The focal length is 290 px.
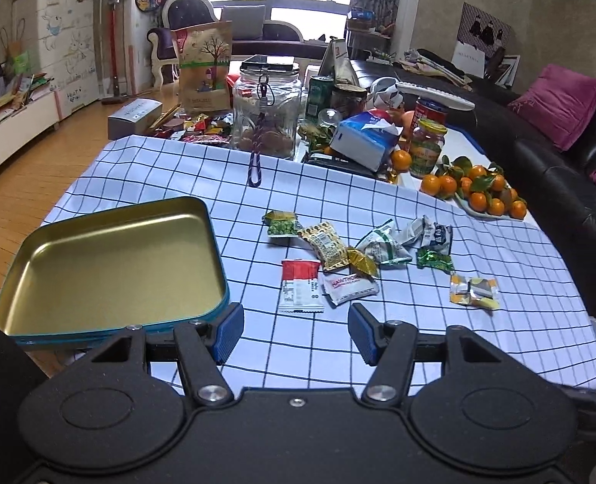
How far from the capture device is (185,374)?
2.59 inches

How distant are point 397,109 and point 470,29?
175.2 cm

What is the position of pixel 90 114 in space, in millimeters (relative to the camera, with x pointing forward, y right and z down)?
(1601, -1591, -979)

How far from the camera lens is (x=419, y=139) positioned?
520 millimetres

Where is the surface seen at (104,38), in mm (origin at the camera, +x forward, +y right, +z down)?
(1467, -1571, -1656)

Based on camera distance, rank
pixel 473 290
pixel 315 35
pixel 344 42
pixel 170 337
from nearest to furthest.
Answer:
1. pixel 170 337
2. pixel 473 290
3. pixel 344 42
4. pixel 315 35

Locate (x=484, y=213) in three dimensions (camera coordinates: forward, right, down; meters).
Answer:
(0.499, 0.385, -0.060)

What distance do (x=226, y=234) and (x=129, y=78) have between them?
2.347m

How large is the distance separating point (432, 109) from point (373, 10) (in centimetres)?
207.2

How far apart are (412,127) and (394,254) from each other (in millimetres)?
382

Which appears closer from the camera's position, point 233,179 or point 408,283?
point 408,283

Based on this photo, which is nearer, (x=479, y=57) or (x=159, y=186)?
(x=159, y=186)

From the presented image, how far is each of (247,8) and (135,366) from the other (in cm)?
279.6

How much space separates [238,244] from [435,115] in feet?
1.620

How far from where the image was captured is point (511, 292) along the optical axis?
351mm

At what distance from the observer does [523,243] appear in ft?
1.473

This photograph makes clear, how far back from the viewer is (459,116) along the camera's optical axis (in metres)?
0.942

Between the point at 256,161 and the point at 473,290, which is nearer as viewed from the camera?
the point at 473,290

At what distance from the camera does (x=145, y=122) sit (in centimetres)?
50.8

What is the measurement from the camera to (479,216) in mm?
487

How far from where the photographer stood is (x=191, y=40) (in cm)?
54.3

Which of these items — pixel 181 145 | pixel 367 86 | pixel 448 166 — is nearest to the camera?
pixel 181 145

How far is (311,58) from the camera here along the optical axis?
2.004 m
